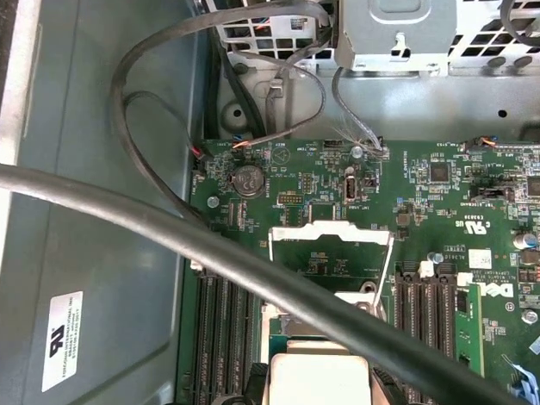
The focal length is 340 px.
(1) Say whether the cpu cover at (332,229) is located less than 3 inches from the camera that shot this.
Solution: no
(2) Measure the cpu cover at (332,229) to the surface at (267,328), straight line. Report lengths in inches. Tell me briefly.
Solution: The estimated distance from the surface at (267,328) to the cpu cover at (332,229) is 3.4 inches.
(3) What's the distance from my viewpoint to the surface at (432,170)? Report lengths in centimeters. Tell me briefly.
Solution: From where the picture was taken, the surface at (432,170) is about 21.8 centimeters away.
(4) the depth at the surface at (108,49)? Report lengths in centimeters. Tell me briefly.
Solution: The distance between the lens and the surface at (108,49) is 13.8 centimeters.
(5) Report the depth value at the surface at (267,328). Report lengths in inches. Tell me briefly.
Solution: The surface at (267,328) sits 8.3 inches from the camera.
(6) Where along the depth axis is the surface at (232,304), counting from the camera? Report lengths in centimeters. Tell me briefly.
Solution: The estimated depth of the surface at (232,304) from the camera is 21.5 centimeters.
